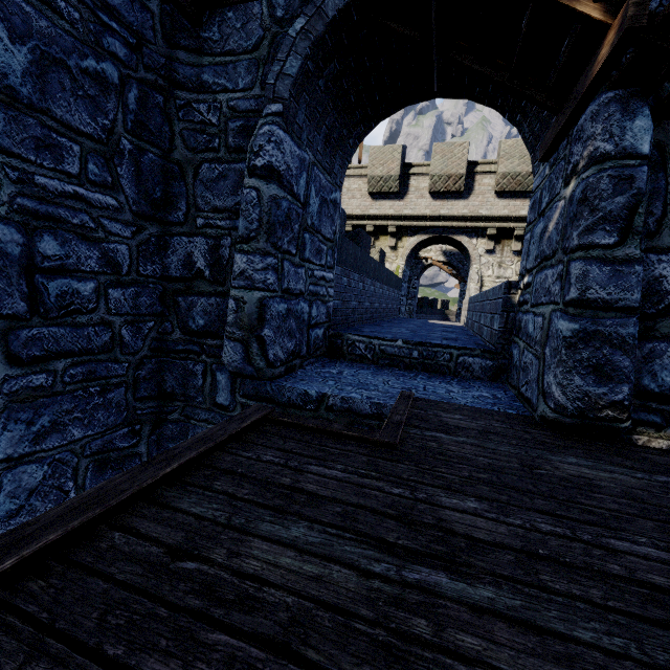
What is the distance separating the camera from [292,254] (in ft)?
13.3

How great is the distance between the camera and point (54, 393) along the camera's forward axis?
3.19 metres

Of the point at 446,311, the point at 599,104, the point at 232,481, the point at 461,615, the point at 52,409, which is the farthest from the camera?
the point at 446,311

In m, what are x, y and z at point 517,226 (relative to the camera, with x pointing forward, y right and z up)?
(13.11, 7.15, 4.24)

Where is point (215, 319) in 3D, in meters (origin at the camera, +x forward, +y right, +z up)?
(4.07, -1.46, 0.18)

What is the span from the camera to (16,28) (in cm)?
262

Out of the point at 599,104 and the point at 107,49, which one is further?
the point at 107,49

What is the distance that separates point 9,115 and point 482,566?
14.2 ft

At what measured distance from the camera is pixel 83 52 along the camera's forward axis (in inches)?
122

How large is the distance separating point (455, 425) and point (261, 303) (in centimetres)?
228

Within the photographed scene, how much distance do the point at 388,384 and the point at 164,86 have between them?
4.40 meters

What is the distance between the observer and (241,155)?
3.80 meters

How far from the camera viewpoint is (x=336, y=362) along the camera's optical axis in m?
5.38

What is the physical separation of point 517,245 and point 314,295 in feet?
38.7

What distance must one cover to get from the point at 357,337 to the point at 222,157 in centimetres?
314

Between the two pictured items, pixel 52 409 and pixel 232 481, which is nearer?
pixel 232 481

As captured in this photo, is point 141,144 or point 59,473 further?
point 141,144

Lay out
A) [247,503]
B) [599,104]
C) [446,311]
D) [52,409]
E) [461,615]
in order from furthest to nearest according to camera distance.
[446,311] → [52,409] → [599,104] → [247,503] → [461,615]

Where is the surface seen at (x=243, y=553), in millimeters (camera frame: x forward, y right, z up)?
(1292, -353, -842)

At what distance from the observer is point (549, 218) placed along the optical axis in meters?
3.64

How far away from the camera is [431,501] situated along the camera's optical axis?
5.76 feet

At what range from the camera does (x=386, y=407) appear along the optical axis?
11.5 feet

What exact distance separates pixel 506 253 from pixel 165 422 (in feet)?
45.3
